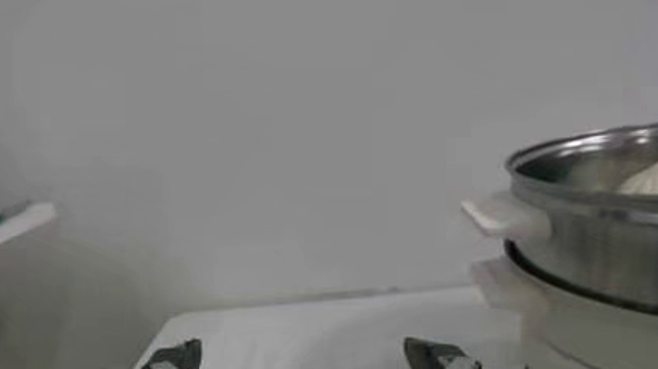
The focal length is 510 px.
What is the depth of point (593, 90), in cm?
63.5
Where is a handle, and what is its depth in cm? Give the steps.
Location: (505, 218)
Edge pixels: (468, 216), (547, 216)
Apparent size = 547 - 468 = 79 px
Actual size ≈ 5.6 cm
Distance from the camera = focal length · actual size / apparent size = 510 · 5.6 / 79 = 36.2 cm
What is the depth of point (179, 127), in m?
0.718
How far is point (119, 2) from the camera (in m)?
0.681
